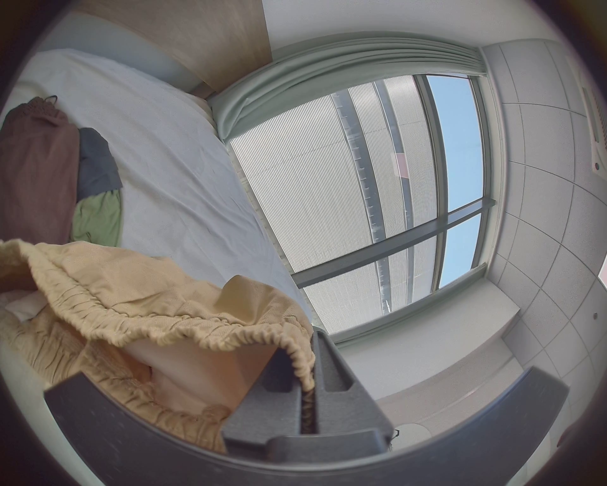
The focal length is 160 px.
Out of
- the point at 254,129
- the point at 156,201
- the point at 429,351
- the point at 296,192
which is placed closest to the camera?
the point at 156,201

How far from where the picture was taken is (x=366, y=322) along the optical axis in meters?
1.812

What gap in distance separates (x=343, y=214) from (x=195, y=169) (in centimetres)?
107.6

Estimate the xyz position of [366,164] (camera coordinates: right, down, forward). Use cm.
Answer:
(47.3, -59.4, 110.5)

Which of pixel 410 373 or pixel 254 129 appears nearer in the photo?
pixel 254 129

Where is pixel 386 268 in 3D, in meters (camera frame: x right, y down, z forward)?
(0.832, 0.246, 1.508)

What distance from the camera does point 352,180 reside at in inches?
45.69

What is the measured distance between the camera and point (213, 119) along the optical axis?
749 mm

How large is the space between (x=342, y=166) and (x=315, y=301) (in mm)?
1226

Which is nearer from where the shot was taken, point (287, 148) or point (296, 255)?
point (287, 148)

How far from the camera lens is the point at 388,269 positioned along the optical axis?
1515mm

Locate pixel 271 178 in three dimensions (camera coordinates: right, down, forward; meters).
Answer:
(-0.220, -0.456, 1.089)

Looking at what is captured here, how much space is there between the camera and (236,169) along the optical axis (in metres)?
1.024

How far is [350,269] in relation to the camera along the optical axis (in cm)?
142.7

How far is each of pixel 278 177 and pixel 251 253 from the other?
1.961 feet

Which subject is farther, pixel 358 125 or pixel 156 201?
pixel 358 125

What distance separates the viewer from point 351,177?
1151 millimetres

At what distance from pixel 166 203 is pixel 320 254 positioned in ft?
4.146

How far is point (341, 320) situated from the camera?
1760 mm

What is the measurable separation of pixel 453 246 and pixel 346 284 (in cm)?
148.8

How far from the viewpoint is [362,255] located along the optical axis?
1.445m

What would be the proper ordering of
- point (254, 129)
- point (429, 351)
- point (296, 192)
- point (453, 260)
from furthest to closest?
point (453, 260) > point (429, 351) > point (296, 192) > point (254, 129)

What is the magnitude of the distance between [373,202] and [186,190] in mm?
1277
